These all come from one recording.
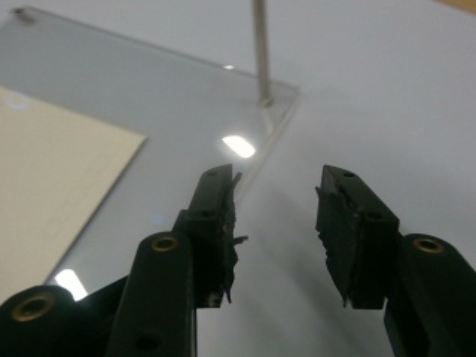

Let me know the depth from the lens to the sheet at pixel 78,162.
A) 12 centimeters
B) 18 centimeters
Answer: B
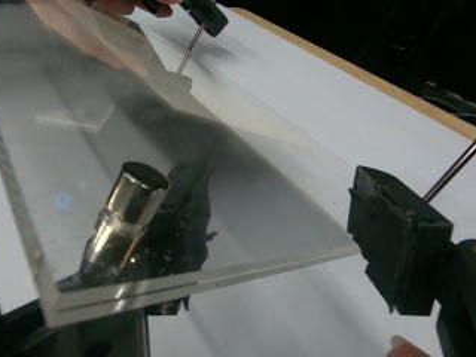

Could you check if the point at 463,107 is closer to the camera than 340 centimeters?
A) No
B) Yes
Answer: B
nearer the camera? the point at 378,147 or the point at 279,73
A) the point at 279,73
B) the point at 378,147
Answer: B
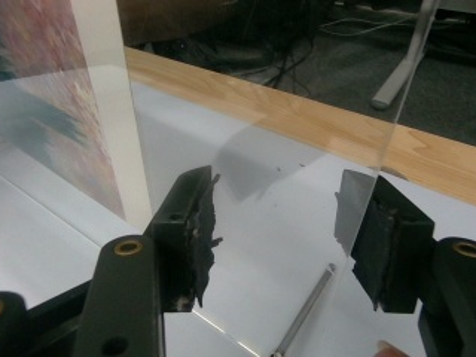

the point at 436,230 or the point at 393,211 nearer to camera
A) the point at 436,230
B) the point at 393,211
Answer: B
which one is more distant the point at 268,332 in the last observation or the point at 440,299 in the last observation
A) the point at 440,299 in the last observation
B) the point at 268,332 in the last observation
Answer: B
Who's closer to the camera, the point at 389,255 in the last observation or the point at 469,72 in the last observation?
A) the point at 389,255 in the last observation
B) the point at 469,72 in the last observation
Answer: A
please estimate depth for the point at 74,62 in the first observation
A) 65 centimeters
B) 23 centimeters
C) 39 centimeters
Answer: B
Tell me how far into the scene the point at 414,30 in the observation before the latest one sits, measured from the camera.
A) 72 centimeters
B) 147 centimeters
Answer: B
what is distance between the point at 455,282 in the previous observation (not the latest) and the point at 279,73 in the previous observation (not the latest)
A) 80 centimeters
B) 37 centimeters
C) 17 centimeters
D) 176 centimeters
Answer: B
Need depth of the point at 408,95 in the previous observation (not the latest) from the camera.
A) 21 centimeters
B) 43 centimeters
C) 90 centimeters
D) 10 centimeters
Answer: B
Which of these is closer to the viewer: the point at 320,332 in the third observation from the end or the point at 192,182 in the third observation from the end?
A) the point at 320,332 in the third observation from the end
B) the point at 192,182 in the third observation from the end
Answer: A
